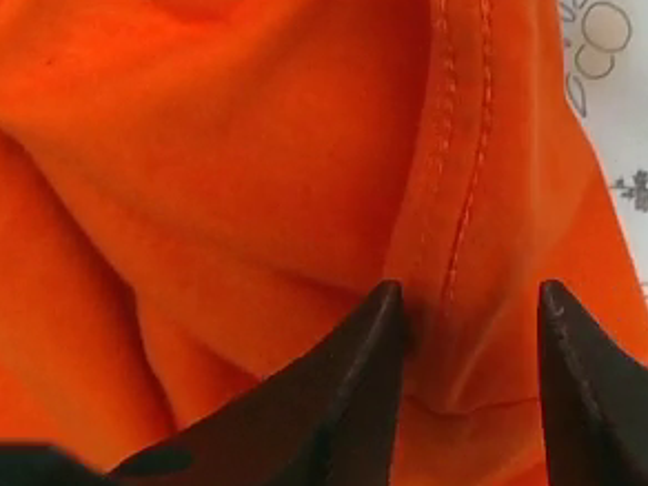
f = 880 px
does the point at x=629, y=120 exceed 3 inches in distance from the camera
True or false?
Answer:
True.
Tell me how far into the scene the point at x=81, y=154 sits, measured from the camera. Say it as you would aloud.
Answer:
Six inches.
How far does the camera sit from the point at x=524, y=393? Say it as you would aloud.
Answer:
Six inches.
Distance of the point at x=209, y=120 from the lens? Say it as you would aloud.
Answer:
Six inches.
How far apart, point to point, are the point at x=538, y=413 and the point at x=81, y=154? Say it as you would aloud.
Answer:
Four inches.
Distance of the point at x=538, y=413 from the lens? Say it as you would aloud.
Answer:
Six inches.
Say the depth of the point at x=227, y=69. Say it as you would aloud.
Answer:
Six inches.
